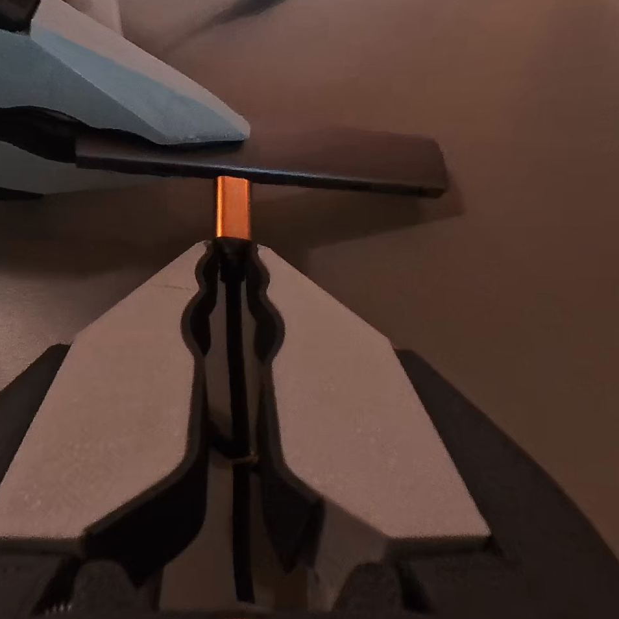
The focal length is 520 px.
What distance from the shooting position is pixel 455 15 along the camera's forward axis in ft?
0.761

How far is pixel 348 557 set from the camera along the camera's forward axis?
2.74 inches

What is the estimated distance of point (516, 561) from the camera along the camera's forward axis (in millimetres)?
67

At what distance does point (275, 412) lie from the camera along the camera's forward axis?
8.2cm

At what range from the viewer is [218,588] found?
14.5 centimetres

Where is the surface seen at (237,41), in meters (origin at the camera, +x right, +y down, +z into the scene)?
(-0.033, -0.115, 0.218)

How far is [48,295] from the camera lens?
0.170 m

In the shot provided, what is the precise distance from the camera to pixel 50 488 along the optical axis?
0.066 meters

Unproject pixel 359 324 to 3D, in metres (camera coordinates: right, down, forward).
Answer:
(0.008, 0.003, 0.104)

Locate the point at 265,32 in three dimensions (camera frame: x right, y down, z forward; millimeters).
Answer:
(-21, -120, 221)

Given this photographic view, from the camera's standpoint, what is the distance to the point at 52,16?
0.378ft

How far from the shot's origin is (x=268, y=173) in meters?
0.157
